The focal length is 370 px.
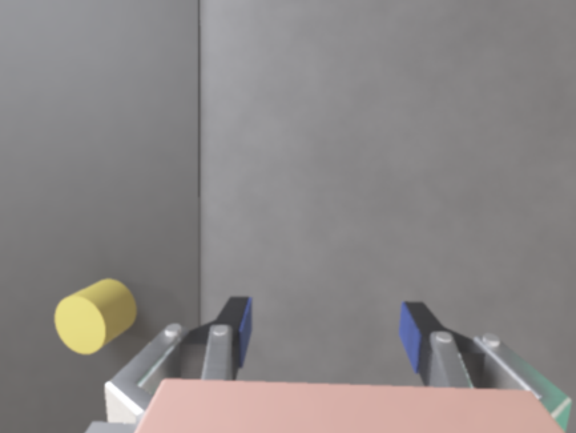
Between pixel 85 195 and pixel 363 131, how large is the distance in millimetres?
274

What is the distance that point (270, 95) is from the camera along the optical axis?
0.294 meters

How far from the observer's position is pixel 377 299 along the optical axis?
1.000 feet

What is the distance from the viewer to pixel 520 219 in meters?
0.261

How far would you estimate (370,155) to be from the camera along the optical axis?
0.282 m

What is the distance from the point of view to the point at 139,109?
32.9cm

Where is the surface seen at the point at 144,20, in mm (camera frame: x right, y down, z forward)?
(-123, -170, 310)

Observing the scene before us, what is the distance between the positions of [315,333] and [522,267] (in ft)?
0.565

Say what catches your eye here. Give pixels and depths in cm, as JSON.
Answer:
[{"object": "cylinder", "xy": [95, 316], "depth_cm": 33.8}]

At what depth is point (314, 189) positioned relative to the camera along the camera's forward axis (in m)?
0.301

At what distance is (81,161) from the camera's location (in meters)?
0.359

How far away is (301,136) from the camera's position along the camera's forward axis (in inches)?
11.59

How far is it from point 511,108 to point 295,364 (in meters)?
0.272

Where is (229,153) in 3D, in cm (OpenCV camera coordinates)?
(-4.9, -5.5, 31.6)
